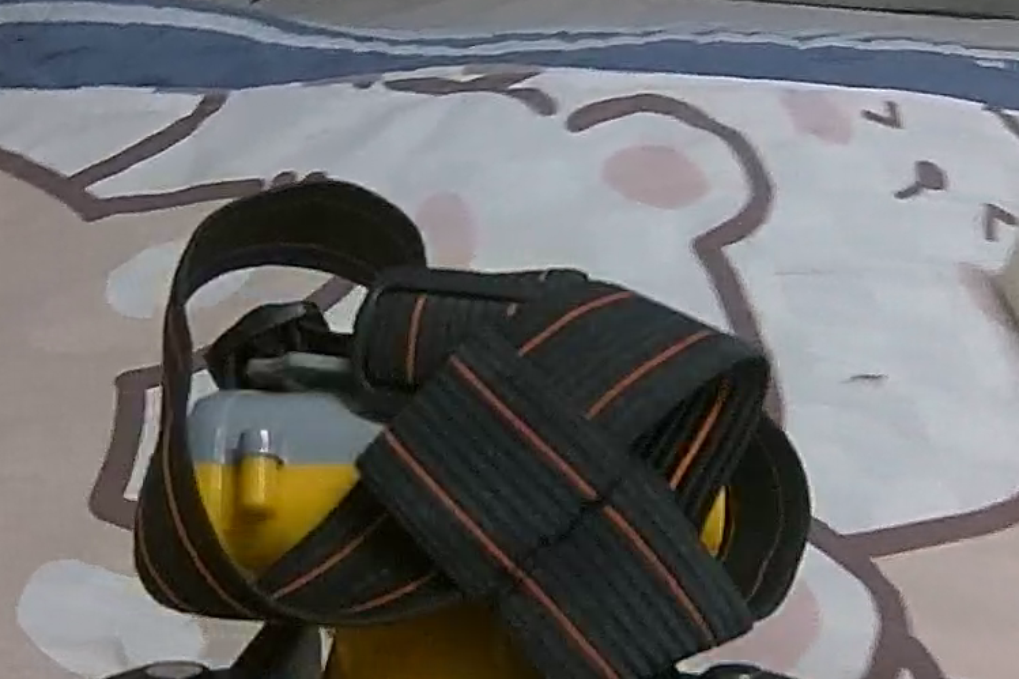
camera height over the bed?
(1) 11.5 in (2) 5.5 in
1
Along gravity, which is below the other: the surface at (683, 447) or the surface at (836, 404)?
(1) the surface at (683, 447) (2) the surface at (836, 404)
2
